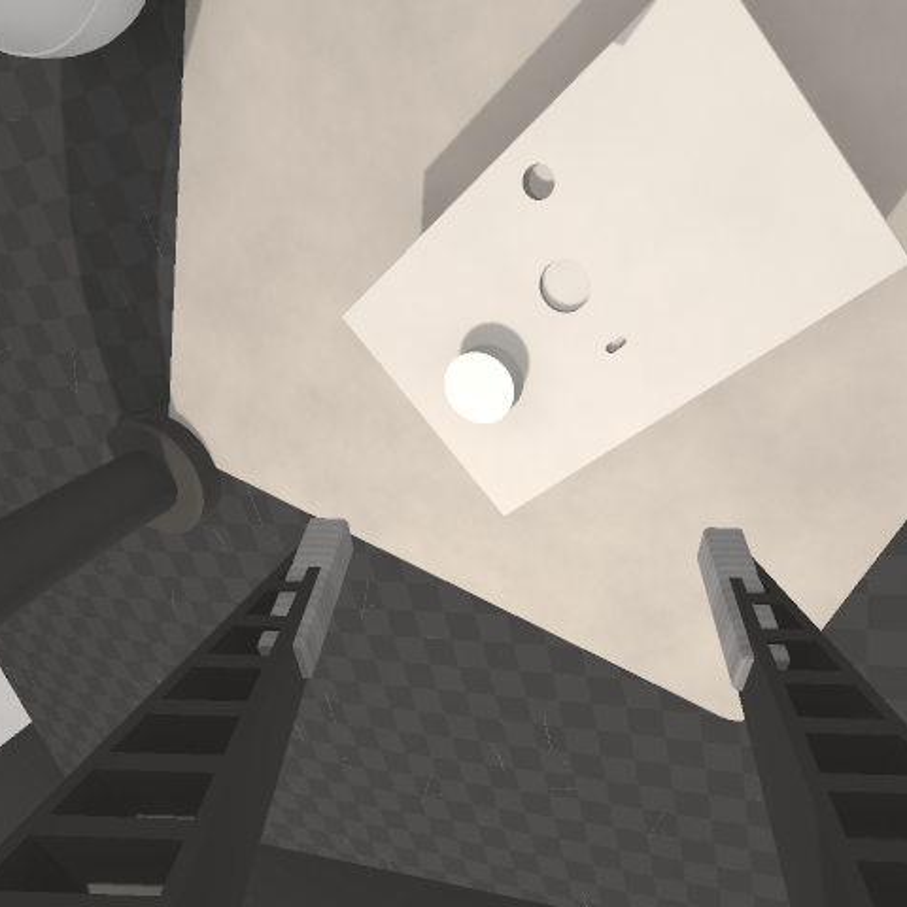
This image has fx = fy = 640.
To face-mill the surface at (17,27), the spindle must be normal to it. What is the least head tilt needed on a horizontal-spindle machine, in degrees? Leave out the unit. 23
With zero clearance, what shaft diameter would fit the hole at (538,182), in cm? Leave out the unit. 1.3
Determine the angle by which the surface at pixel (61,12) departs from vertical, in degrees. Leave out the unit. 45
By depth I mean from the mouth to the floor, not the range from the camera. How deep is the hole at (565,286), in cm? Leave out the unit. 0.3
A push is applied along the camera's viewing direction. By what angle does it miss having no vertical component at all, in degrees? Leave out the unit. 56
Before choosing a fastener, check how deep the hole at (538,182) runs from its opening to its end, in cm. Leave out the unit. 0.8
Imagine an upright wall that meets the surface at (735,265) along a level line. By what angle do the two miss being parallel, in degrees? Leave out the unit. 90
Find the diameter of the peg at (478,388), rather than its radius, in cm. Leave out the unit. 3.1
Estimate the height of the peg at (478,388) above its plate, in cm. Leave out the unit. 1.3
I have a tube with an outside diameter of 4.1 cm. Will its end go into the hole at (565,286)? No
